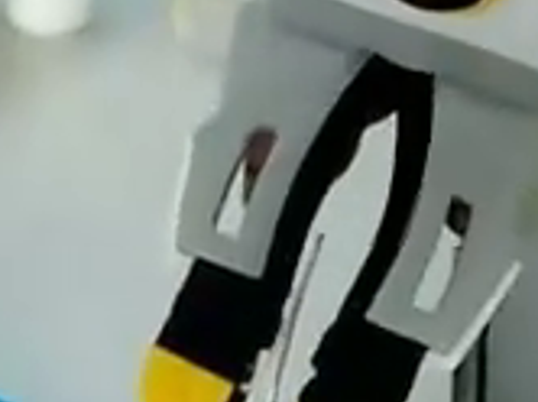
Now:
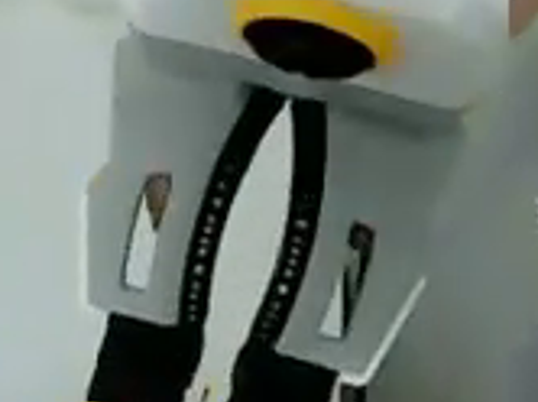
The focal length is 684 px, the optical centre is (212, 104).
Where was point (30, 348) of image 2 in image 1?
hidden
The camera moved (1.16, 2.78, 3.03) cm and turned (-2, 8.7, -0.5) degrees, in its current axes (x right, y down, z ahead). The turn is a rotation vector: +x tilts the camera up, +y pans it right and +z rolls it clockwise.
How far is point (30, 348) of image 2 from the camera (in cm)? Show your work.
In image 1: hidden, so can't triangulate
Depth by eye ≈ 31.5 cm
